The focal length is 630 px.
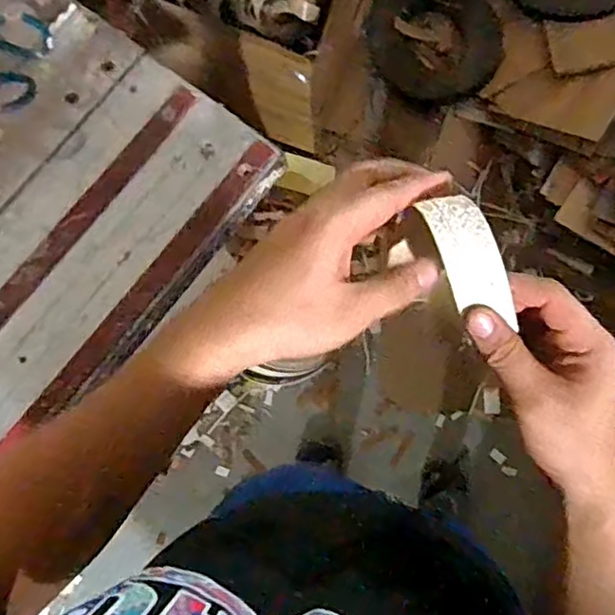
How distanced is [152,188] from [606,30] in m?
1.178

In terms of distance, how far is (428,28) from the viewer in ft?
5.196

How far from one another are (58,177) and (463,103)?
107.6 cm

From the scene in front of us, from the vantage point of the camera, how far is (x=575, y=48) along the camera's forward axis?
4.661ft

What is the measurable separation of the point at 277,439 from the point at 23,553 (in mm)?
1151

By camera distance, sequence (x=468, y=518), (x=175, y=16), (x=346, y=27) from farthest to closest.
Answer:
(x=346, y=27) > (x=175, y=16) > (x=468, y=518)

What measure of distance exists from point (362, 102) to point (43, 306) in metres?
1.096

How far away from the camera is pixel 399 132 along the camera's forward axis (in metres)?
1.603

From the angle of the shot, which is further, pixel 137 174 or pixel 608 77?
pixel 608 77

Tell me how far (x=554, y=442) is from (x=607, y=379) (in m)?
0.051

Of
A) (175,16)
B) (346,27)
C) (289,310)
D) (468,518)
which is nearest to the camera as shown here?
(289,310)

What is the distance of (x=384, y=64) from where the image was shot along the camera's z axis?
1.581 meters

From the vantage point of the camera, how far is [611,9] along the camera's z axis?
141.4 centimetres

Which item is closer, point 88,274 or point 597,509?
point 597,509

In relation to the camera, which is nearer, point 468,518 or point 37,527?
point 37,527

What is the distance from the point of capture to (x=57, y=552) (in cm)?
38.9

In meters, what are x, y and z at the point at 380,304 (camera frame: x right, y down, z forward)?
(0.045, -0.002, 0.374)

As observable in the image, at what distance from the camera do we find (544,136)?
1.453 meters

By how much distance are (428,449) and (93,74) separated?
3.355 feet

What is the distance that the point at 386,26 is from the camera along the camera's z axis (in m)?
1.583

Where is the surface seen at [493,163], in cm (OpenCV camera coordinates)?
(47.1, -36.1, 153.9)

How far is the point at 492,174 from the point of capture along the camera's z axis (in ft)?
5.069

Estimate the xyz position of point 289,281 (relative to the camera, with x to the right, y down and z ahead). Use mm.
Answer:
(-9, -15, 360)
